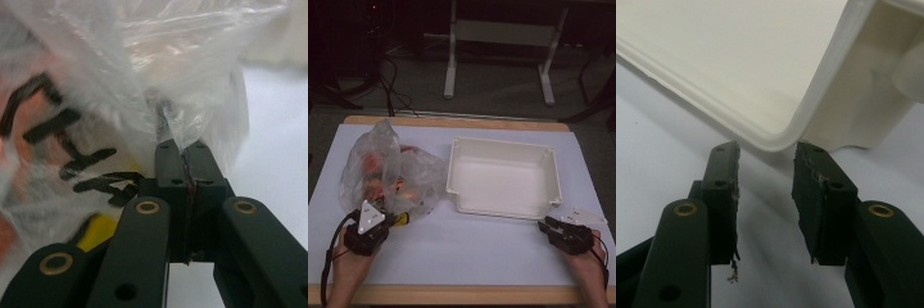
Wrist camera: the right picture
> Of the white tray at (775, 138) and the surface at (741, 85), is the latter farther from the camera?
Yes.
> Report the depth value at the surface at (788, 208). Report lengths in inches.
4.9 in.
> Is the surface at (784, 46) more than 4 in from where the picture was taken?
Yes.
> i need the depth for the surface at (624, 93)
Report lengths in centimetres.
15.2 cm.
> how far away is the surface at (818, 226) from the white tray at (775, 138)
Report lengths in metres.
0.030 m.
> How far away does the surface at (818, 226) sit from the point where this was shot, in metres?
0.077 m.
